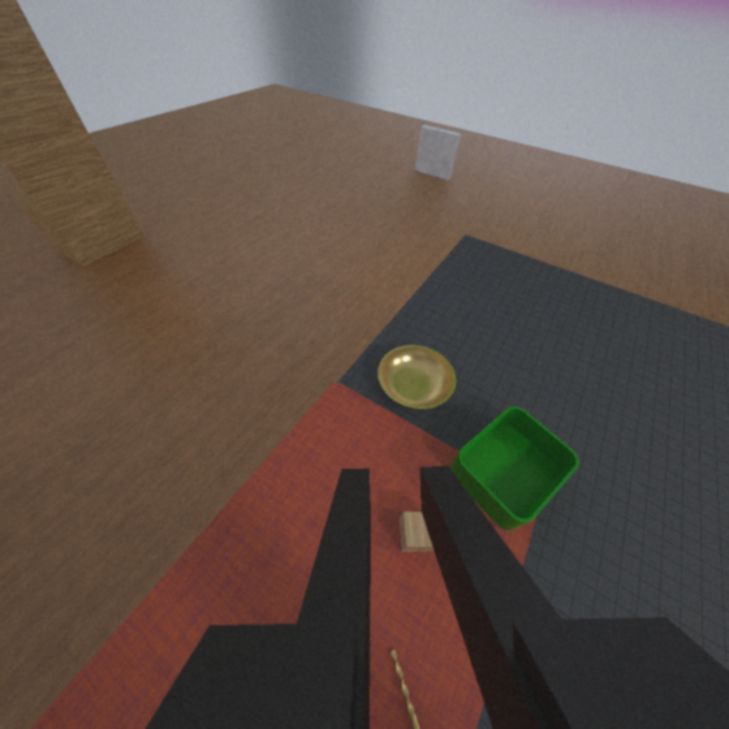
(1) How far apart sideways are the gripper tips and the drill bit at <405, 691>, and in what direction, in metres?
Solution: 0.015 metres right
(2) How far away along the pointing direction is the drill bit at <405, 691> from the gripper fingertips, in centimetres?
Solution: ~10.1 centimetres
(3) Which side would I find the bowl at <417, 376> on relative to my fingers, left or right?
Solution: Right
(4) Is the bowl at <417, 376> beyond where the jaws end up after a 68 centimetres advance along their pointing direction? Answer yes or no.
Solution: No
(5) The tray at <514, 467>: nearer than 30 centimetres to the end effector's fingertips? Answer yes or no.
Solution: Yes
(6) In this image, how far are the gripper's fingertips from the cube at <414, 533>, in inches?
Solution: ~6.8 inches
